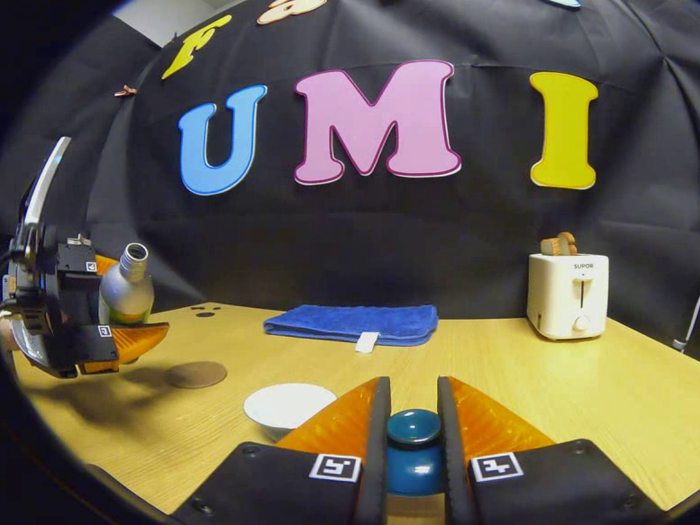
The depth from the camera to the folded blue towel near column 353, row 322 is 61.3 cm.
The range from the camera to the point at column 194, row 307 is 88.9 cm.
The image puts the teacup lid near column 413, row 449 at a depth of 8.6 cm.
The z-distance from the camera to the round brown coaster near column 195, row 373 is 37.5 cm.
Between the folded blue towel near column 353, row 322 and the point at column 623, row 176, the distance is 73.0 cm.
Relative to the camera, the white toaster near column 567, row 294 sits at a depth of 37.9 cm.
